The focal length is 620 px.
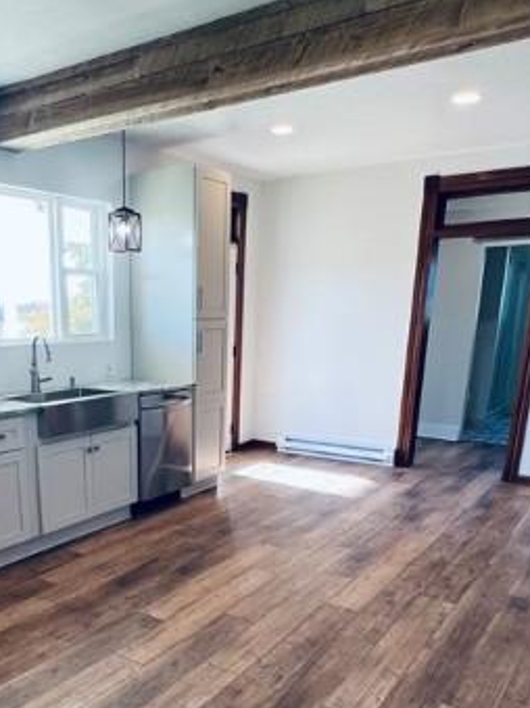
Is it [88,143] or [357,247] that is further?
[357,247]

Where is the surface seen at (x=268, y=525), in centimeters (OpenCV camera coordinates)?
(1, 127, 443)

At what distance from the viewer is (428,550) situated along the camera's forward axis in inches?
161

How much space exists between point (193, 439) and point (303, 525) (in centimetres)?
115

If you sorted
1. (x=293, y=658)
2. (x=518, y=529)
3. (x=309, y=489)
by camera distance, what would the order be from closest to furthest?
1. (x=293, y=658)
2. (x=518, y=529)
3. (x=309, y=489)

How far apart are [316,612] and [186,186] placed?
3.25m

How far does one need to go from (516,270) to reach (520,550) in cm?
495

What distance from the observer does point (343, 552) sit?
13.0 feet

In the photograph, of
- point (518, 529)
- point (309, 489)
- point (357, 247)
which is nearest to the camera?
point (518, 529)

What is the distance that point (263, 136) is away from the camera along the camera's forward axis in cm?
531

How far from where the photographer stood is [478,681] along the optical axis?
2.57 m

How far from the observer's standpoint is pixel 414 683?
8.22 ft

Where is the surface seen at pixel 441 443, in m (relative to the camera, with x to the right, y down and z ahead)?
(1.94, 1.13, 7.48)

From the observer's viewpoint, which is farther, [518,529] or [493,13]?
[518,529]

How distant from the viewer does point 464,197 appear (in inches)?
252

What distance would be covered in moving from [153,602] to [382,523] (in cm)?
208

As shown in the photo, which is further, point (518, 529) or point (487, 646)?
point (518, 529)

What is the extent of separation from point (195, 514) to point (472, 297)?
453 centimetres

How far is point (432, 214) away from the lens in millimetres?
6284

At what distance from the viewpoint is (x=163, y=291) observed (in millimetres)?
5080

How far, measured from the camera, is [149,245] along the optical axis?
512cm

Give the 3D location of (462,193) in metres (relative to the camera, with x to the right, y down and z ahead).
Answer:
(1.62, -1.25, 6.27)

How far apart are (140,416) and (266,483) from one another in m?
1.61
